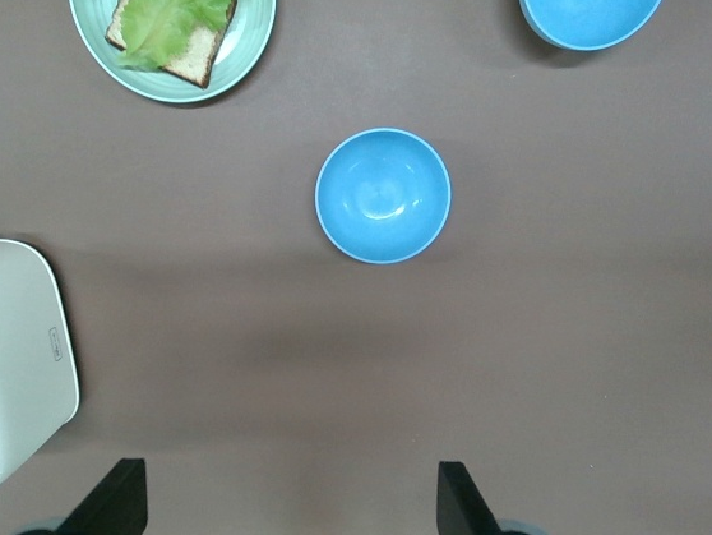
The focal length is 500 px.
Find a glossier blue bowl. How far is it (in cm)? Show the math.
Location: (593, 7)
Opposite edges: (522, 12), (653, 12)
Span in the image = 653 − 522 = 131 px
Real span ≈ 11.6 cm
Distance = focal length × real span ÷ span in the image = 500 × 11.6 ÷ 131 = 44.3 cm
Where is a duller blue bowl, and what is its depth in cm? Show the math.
Location: (384, 194)
Opposite edges: (315, 195), (452, 195)
Span in the image = 452 − 315 = 137 px
Real span ≈ 13.5 cm
Distance = focal length × real span ÷ span in the image = 500 × 13.5 ÷ 137 = 49.3 cm
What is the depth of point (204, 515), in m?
0.650
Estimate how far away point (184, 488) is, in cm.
63.9
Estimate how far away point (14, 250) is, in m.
0.523
